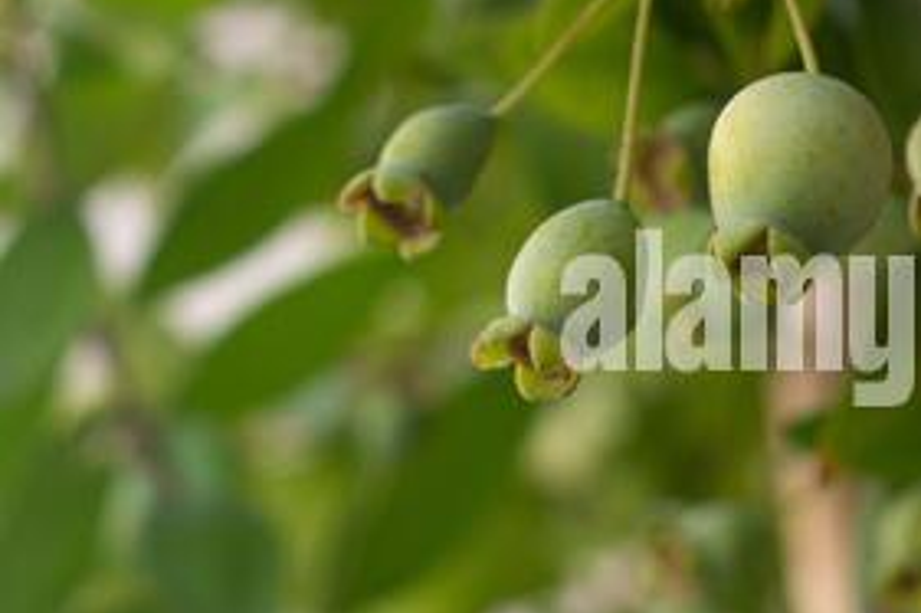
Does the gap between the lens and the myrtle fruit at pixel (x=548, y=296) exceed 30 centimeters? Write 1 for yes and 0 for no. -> 0
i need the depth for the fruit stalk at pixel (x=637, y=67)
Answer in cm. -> The camera is separated from the fruit stalk at pixel (x=637, y=67) by 19.8 centimeters.
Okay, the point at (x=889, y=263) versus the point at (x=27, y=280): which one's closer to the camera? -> Of the point at (x=889, y=263) and the point at (x=27, y=280), the shallower in depth is the point at (x=889, y=263).
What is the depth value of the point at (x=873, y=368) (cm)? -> In camera coordinates, the point at (x=873, y=368) has a depth of 24.6 centimeters.
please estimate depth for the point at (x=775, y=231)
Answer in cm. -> The estimated depth of the point at (x=775, y=231) from the camera is 18.2 centimeters.
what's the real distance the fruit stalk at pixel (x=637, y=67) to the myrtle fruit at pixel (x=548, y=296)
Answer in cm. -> The distance from the fruit stalk at pixel (x=637, y=67) to the myrtle fruit at pixel (x=548, y=296) is 1.6 centimeters.
